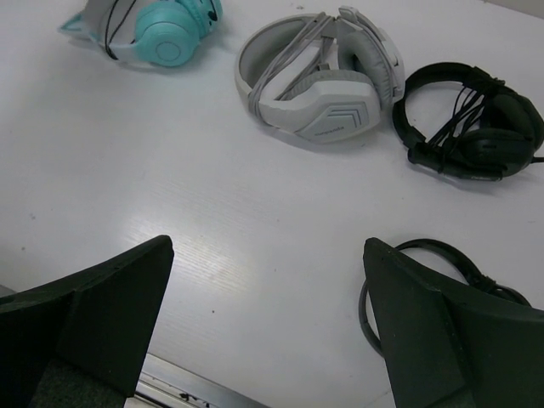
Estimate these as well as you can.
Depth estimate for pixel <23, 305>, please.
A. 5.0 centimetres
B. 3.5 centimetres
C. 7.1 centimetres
C
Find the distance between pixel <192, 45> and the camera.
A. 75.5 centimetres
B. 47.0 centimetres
B
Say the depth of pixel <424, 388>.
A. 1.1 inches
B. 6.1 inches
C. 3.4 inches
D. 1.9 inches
C
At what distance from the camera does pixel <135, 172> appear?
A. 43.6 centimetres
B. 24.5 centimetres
A
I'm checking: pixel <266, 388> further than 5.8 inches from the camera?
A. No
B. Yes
B
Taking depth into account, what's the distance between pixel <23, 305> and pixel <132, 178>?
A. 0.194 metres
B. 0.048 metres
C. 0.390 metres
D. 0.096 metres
C
